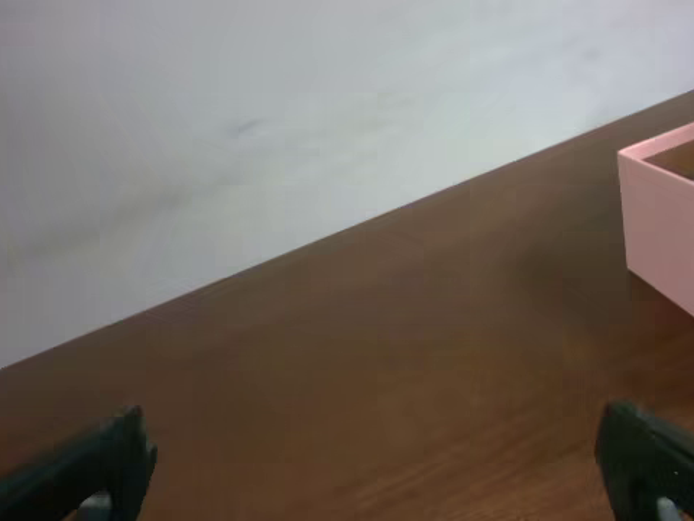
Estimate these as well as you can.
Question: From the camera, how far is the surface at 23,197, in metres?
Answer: Depth: 0.583 metres.

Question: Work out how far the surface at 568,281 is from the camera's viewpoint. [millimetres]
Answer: 379 millimetres, roughly.

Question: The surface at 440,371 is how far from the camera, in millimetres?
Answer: Around 350 millimetres.

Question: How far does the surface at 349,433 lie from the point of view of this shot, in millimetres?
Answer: Around 333 millimetres.

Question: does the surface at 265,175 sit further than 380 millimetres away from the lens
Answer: Yes.

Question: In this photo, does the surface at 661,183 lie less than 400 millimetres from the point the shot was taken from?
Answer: Yes.

